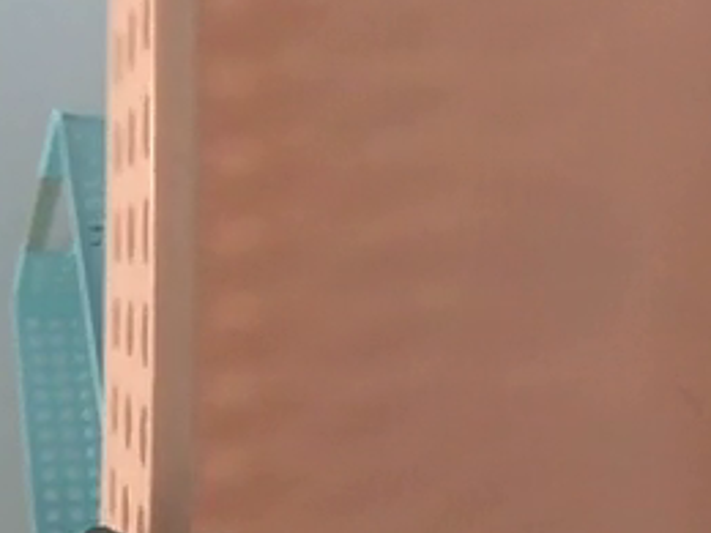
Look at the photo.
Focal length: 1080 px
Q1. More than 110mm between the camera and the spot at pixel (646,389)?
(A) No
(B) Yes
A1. B

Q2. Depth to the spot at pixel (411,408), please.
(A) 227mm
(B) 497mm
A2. A

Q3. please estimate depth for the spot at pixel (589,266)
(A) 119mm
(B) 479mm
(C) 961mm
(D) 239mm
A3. D

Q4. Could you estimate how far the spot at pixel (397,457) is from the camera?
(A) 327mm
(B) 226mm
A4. B

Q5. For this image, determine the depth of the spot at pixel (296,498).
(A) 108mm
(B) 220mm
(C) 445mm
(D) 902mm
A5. B

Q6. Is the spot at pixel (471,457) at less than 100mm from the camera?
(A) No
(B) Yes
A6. A

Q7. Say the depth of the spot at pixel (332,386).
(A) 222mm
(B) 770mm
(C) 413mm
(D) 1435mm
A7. A

